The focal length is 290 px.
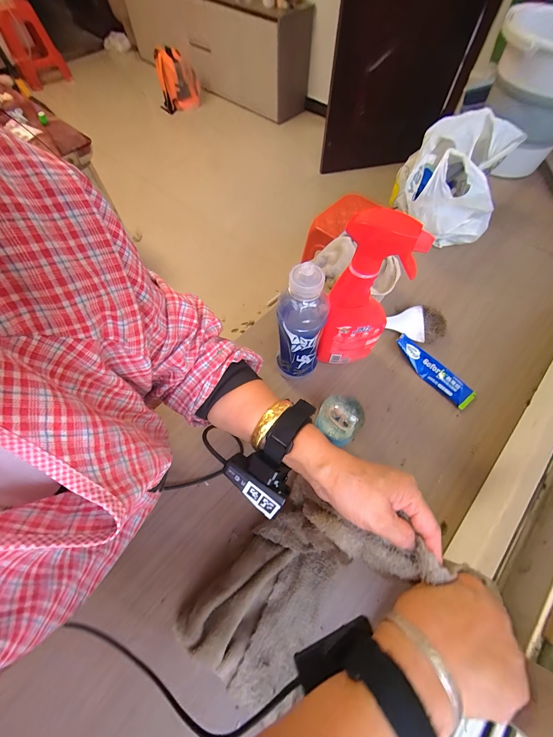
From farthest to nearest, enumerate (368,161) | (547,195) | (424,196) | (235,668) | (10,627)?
(368,161) > (547,195) > (424,196) > (235,668) > (10,627)

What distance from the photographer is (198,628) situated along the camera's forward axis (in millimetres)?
324

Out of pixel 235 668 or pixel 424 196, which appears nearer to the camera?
pixel 235 668

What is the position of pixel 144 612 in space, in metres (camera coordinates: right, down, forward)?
(-0.165, 0.303, 0.358)

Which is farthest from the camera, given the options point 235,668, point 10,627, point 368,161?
point 368,161

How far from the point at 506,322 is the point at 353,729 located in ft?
1.938

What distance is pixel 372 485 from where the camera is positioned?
0.808 ft

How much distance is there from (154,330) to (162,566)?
324 mm

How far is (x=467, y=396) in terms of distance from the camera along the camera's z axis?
1.546ft

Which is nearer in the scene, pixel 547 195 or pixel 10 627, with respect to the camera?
pixel 10 627

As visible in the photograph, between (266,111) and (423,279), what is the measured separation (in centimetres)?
225.6

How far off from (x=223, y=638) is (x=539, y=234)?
914mm

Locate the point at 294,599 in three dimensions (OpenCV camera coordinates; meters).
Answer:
(0.022, 0.280, 0.349)

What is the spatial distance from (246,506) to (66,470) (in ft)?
0.963

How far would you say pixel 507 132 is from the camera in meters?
0.577

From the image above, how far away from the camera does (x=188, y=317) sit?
27.7 cm

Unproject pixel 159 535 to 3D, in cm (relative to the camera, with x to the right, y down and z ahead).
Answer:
(-16.1, 22.9, 39.6)

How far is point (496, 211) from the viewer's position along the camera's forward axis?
2.091 ft

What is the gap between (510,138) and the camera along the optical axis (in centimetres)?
58.7

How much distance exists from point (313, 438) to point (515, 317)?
1.632ft

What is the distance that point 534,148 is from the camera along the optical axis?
25.49 inches

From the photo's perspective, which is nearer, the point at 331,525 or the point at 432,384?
the point at 331,525

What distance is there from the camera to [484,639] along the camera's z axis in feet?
0.669
